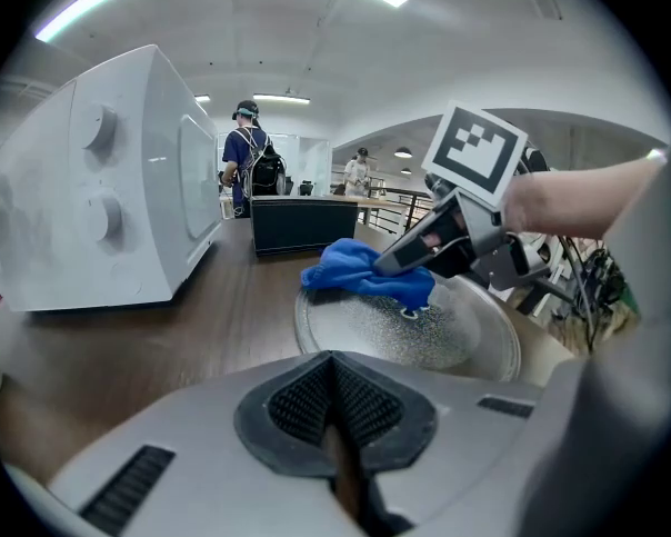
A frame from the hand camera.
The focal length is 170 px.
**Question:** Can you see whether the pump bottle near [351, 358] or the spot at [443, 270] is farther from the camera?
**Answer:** not visible

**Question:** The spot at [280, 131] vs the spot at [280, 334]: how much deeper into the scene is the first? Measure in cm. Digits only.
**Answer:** 355.1

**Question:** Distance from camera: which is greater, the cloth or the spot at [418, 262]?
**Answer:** cloth

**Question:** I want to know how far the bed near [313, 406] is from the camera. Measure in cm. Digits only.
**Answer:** can't see any bed

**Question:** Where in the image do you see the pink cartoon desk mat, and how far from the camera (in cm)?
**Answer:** not visible

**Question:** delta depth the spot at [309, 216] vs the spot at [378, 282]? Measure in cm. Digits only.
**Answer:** 11.0

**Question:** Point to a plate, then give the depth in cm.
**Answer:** [442, 341], 14.4 cm

